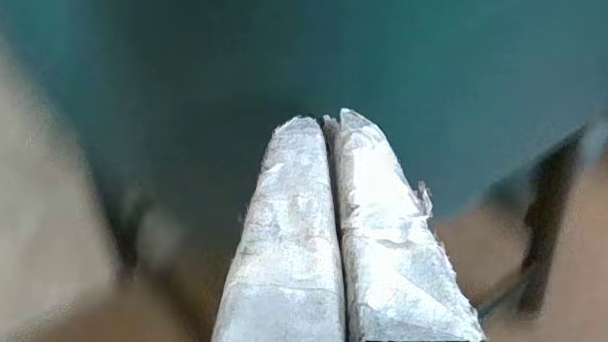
How far is point (504, 290) from where the picture was taken?
880 millimeters

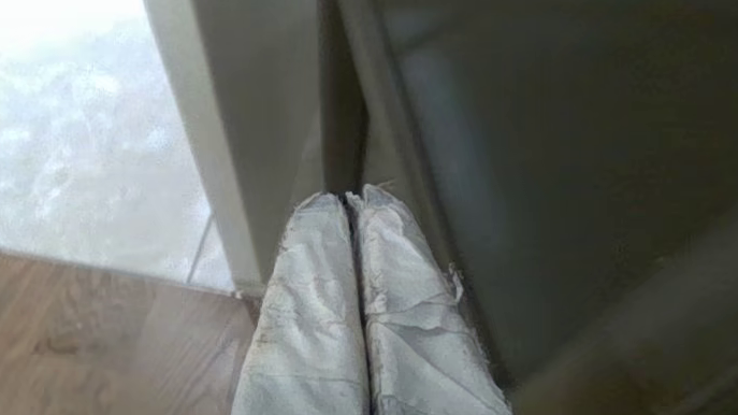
How far is point (57, 118) from where the picture was taken?
1088 millimeters

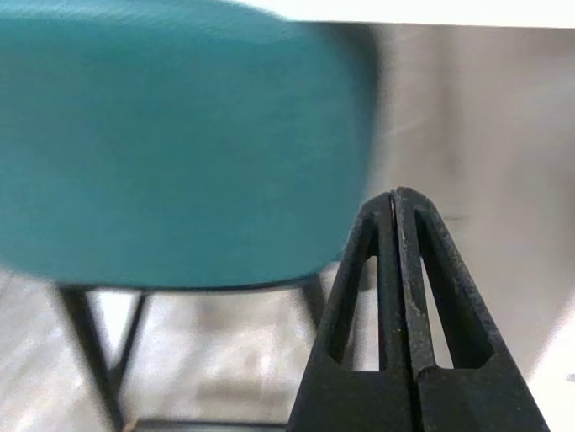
How far is point (209, 283) from where the picture was taken?
491 millimeters

